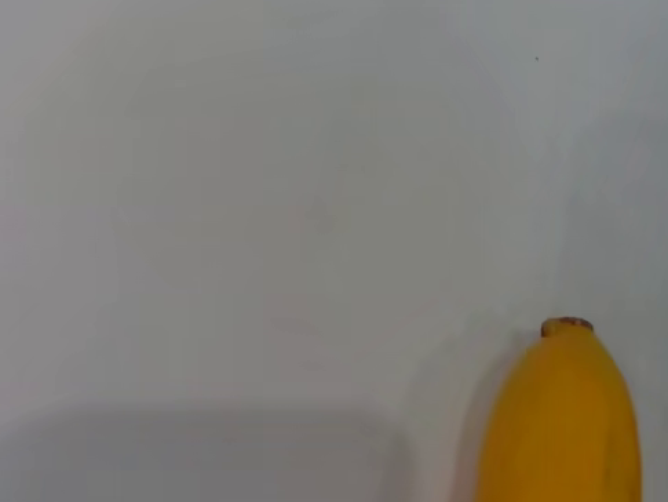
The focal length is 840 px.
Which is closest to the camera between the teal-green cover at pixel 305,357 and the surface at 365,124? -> not visible
The surface at 420,287: more than 21 inches from the lens or not? Return a boolean. -> false
Estimate the camera's range to the surface at 570,414. (Unit: inches) -> about 7.5 inches
Can you tell if the white table at pixel 186,217 is more than 5.4 inches away from the camera? Return a boolean. -> true
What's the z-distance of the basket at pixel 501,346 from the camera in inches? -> not in view
